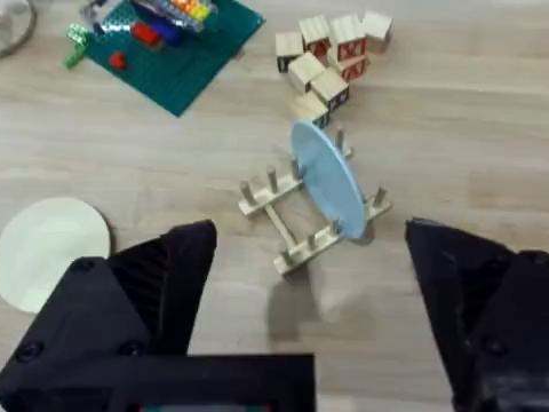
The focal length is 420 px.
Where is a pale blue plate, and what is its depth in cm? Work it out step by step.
Pixel: (329, 182)
Edge pixels: (299, 120), (357, 237)
Span in the image = sqrt((357 - 299)**2 + (237 - 120)**2) = 131 px
Real span ~ 10.9 cm
Depth = focal length * real span / span in the image = 420 * 10.9 / 131 = 34.9 cm
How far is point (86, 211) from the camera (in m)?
0.43
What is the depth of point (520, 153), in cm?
43.6
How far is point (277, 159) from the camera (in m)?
0.44
